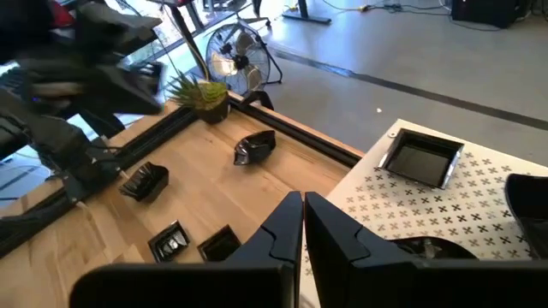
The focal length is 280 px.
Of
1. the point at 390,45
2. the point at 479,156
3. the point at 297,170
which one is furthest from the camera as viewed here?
the point at 390,45

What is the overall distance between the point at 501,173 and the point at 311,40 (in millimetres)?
2864

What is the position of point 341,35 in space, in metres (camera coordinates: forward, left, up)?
(2.757, -0.619, 1.184)

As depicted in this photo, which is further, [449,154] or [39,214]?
[39,214]

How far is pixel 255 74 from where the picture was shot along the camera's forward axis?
2200 mm

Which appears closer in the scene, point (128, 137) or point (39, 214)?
point (39, 214)

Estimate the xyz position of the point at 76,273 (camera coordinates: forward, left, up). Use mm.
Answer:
(493, 364, -215)

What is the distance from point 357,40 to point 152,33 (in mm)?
2093

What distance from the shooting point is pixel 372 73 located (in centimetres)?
219.8

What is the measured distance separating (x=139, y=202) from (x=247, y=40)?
189.6 cm

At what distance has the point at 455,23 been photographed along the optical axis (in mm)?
2388

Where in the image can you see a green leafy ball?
(204,92)

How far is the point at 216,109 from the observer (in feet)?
2.21

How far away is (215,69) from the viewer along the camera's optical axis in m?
2.23

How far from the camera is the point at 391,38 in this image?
2478mm

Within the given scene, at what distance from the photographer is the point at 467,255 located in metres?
0.19

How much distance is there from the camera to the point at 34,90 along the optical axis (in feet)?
0.89

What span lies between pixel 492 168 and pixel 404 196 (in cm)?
8.7
